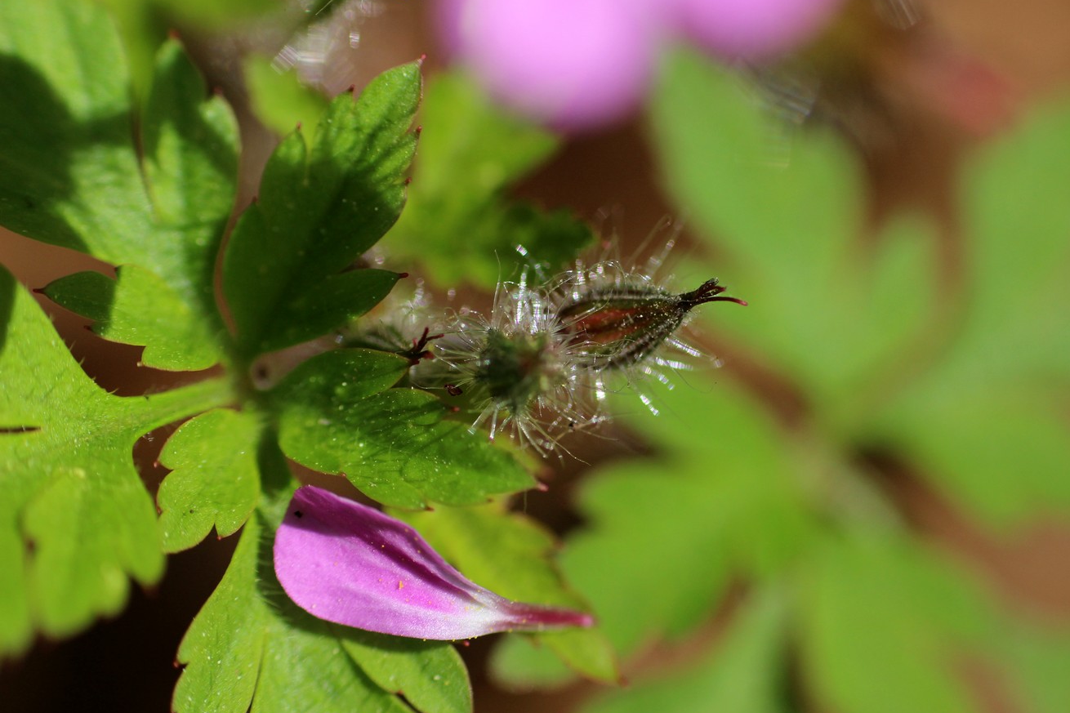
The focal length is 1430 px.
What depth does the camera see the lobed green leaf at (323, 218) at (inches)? 2.5 in
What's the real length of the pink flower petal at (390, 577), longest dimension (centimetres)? 1.3 cm
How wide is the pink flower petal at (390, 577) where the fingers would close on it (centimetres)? 0.5 cm
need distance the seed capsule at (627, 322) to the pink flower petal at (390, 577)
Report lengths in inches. 0.6 in
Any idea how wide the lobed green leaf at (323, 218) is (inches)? 0.3 in
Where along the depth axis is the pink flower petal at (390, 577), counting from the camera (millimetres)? 58 mm
